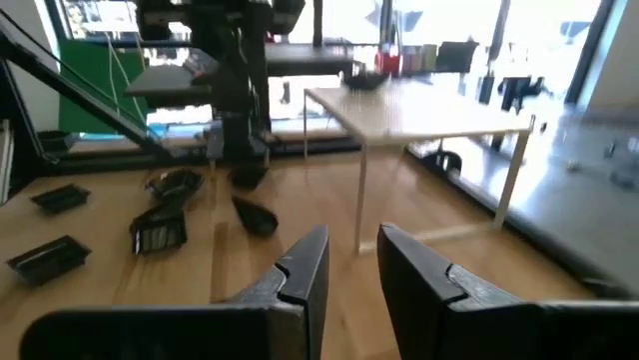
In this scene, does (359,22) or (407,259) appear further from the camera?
(359,22)

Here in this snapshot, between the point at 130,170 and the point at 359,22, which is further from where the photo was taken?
the point at 359,22

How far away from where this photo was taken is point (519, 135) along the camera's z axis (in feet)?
1.347

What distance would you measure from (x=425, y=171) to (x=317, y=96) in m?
0.272

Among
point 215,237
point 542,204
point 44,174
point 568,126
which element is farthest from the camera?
point 568,126

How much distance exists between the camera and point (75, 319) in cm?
3.4

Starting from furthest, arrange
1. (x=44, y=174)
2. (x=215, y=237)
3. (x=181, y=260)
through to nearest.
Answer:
(x=44, y=174) > (x=215, y=237) > (x=181, y=260)

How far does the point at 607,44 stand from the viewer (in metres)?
3.894

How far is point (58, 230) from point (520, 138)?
62.4cm

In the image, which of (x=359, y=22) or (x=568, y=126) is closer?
(x=359, y=22)

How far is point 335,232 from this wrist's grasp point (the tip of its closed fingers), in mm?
349

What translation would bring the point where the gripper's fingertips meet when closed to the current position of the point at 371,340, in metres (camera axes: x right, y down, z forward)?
(0.032, 0.130, 0.192)

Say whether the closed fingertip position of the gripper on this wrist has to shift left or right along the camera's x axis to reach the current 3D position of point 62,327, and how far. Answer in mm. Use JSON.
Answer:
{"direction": "left", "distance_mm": 39}

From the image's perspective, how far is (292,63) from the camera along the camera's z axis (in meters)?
1.047

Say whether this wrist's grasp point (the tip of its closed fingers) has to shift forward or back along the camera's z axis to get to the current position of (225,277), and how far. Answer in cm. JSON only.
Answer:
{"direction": "forward", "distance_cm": 26.0}

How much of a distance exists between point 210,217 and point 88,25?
3340mm

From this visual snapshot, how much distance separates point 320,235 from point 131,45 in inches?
132.61

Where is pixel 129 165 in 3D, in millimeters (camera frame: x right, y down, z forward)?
(-372, -29, 609)

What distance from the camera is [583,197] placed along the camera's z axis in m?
2.317

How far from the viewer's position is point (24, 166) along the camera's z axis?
547 millimetres

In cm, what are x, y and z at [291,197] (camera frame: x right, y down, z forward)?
(-5.8, 2.8, 53.9)

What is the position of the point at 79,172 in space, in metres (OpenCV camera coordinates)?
(-0.452, -0.015, 0.589)

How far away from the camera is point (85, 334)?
35mm

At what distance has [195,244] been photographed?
0.419m

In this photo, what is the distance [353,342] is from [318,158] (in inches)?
17.49

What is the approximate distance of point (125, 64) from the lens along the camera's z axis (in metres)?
2.681

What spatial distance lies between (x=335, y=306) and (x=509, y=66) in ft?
10.501
